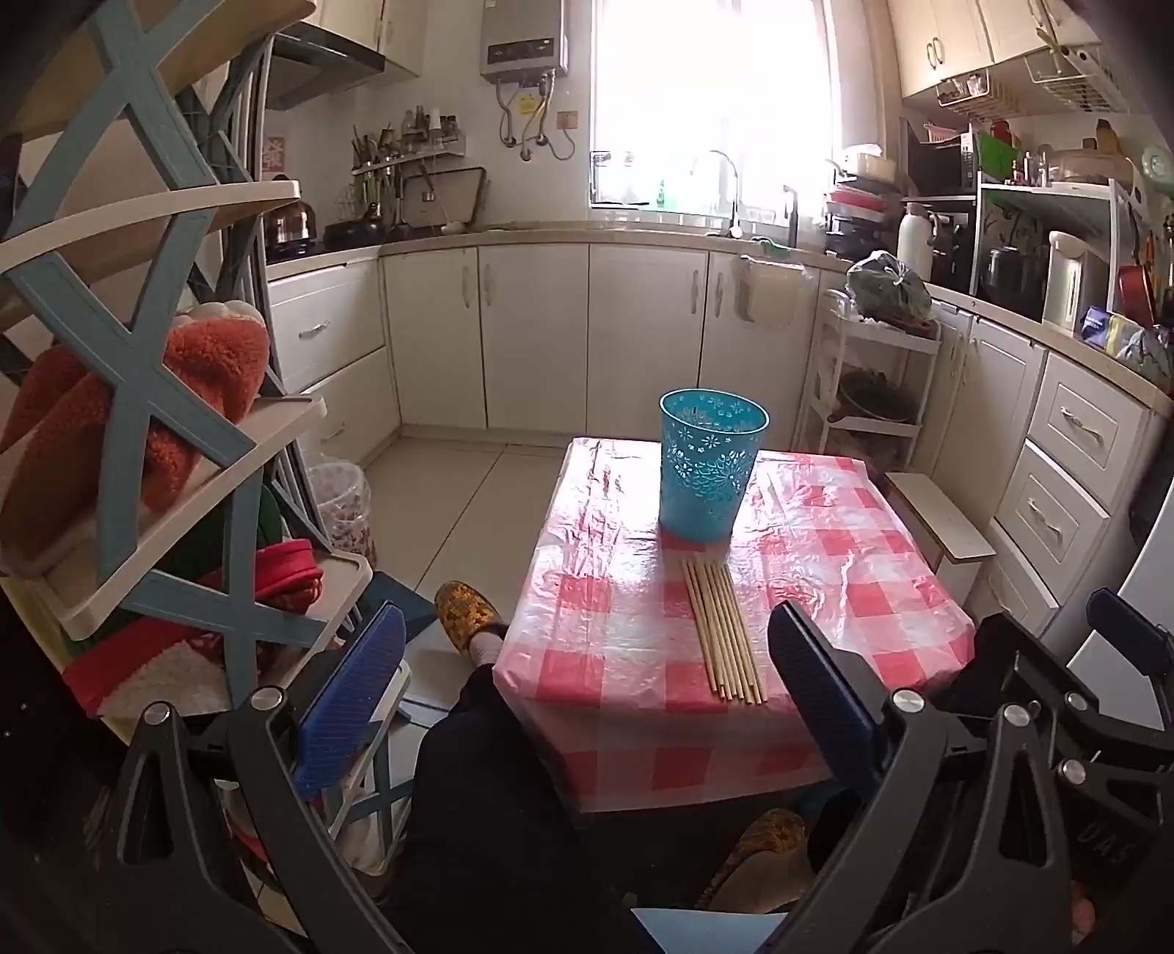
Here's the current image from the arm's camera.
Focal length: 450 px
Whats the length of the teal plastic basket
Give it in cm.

about 19.4 centimeters

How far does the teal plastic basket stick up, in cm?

about 15.3 centimeters

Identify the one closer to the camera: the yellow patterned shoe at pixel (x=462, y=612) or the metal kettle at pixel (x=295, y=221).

the yellow patterned shoe

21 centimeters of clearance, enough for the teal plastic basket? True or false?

true

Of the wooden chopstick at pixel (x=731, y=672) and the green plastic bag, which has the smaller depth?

the wooden chopstick

